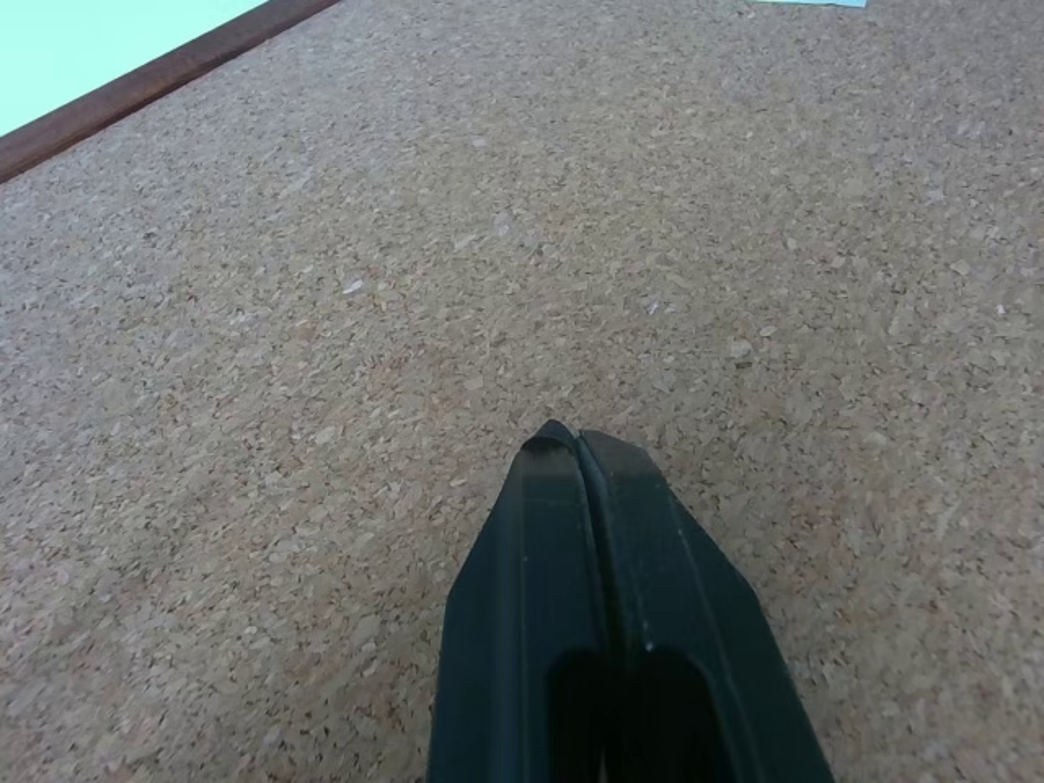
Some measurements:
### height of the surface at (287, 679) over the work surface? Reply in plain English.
Its height is 0.000 m.

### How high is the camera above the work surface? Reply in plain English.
It's 0.094 m up.

